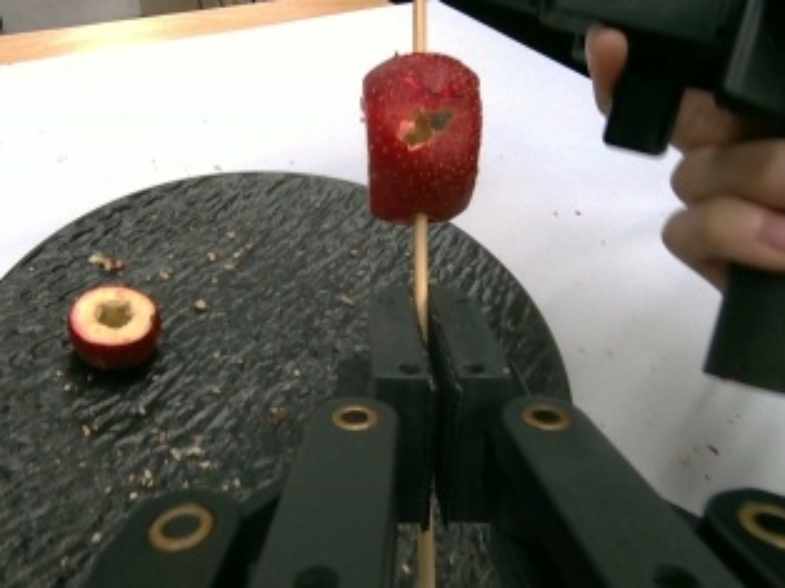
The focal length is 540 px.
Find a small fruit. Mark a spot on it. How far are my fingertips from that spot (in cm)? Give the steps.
Where the fingertips would meet: pixel (409, 336), depth ≈ 11.4 cm
Small fruit: pixel (113, 319), depth ≈ 18.8 cm
Forward = object depth − fingertip depth = 18.8 − 11.4 = 7.4 cm
Right of the fingertips ≈ -9.6 cm
Down from the fingertips ≈ -0.1 cm
Distance = √(forward² + right² + down²) = √(7.4² + (-9.6)² + (-0.1)²) = 12.1 cm
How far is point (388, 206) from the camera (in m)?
0.097
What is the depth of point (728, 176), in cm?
13.5
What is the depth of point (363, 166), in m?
0.322
